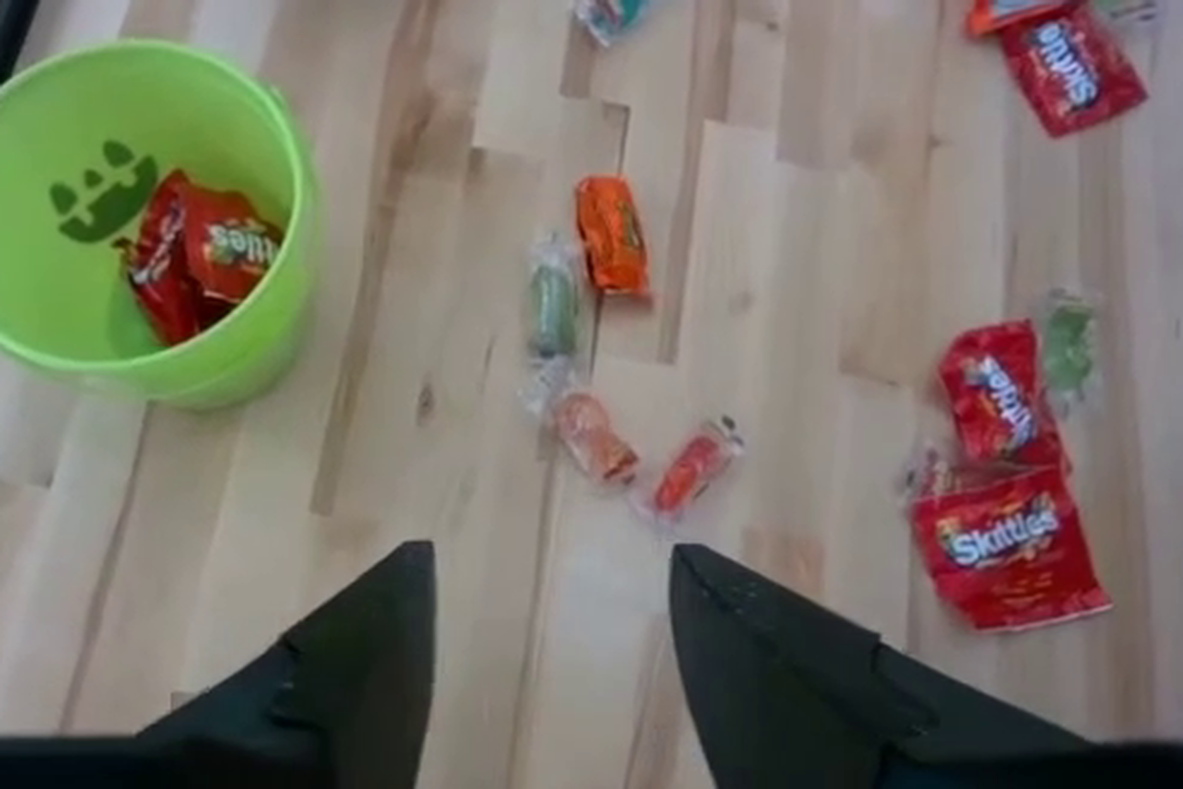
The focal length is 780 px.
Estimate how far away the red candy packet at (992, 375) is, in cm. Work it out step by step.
True size ≈ 7.4 cm
Edges: (981, 327), (1013, 461)
Size in the image = √((1013 - 981)² + (461 - 327)²) = 138 px
Depth = focal length · true size / size in the image = 780 · 7.4 / 138 = 41.8 cm
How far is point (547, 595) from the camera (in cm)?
38.8
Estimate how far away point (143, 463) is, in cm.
39.9
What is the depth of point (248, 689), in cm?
6.5
